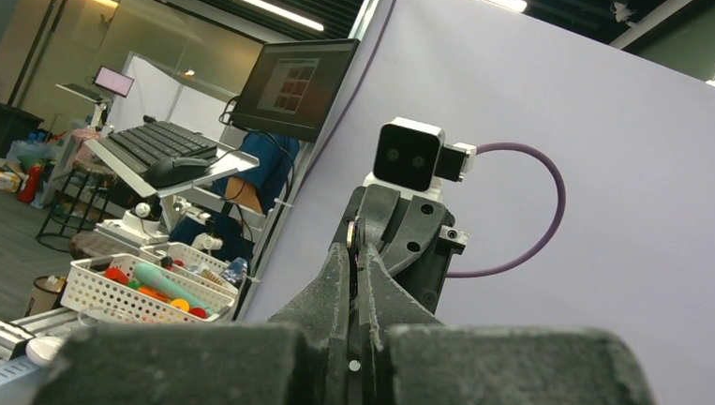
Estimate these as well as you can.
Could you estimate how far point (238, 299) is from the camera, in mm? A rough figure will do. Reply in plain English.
Around 853 millimetres.

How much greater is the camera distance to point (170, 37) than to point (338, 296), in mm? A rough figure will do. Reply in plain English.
Just about 4334 millimetres.

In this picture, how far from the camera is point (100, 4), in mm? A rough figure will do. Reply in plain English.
I'd estimate 4467 millimetres.

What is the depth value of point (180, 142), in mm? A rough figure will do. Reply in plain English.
776 millimetres or so.

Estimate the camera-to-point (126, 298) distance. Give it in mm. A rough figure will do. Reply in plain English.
About 773 millimetres from the camera.

